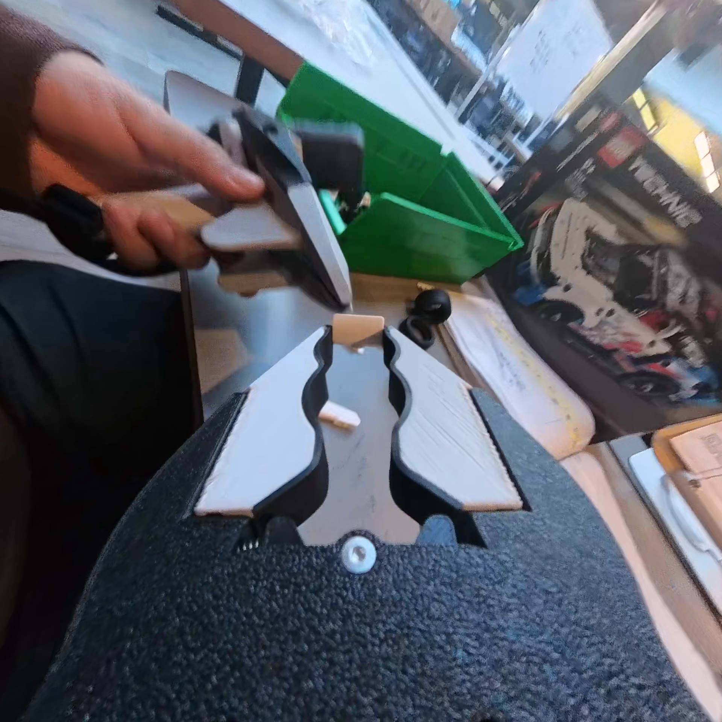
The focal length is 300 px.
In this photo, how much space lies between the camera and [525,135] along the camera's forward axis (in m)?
3.240

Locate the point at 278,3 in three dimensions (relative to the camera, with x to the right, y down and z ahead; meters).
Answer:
(-0.125, -0.544, 0.461)

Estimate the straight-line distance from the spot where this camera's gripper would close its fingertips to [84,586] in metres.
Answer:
0.240

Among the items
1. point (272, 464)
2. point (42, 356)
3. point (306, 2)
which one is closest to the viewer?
point (272, 464)

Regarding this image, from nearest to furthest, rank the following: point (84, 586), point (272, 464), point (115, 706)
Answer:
point (115, 706), point (272, 464), point (84, 586)

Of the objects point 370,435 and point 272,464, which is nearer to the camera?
point 272,464

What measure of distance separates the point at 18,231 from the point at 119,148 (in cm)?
108.0

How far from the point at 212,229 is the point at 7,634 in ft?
0.790

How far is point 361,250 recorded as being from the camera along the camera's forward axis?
0.320 metres

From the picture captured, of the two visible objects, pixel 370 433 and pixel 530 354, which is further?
pixel 530 354

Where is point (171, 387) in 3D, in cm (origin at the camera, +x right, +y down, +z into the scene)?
(-18.2, 2.6, 29.2)

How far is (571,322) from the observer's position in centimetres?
46.3

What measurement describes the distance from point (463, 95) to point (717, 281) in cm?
343.6

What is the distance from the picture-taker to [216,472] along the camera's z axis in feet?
0.229

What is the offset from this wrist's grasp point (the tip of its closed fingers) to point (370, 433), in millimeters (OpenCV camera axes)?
(9, 75, 102)

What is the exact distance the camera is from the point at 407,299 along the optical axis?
0.391 meters

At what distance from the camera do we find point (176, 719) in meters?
0.036

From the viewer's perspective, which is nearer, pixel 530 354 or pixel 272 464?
pixel 272 464

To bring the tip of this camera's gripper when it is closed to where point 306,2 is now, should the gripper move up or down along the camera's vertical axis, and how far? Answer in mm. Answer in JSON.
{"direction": "up", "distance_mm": 539}

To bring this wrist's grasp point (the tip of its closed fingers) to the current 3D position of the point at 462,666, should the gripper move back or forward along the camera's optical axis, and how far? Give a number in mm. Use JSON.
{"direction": "back", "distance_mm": 113}

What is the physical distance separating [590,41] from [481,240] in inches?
134.95

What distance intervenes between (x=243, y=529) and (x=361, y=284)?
32.0cm

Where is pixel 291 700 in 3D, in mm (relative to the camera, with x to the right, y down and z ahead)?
(-9, 42, 38)

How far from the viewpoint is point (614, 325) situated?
421 mm

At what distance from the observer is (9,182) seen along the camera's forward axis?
0.486ft

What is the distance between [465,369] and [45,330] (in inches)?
15.67

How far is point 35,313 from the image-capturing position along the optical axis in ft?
0.815
